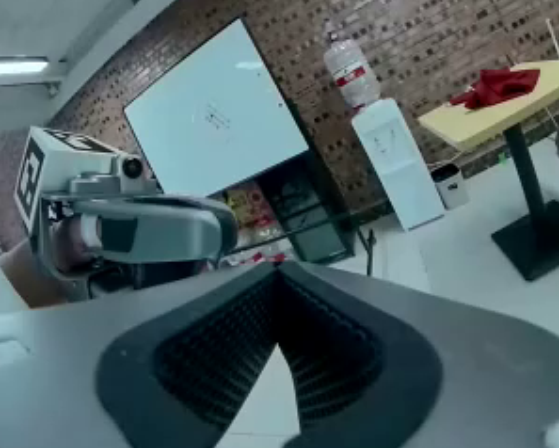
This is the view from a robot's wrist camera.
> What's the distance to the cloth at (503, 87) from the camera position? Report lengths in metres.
About 0.764 m.
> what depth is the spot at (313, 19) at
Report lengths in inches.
About 66.8 in.
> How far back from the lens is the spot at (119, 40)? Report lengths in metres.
About 2.157 m.
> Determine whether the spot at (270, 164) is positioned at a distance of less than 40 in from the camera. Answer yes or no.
No.
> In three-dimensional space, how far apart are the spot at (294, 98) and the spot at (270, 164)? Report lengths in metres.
About 0.707 m.
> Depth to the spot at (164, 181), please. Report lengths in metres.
About 2.033 m.
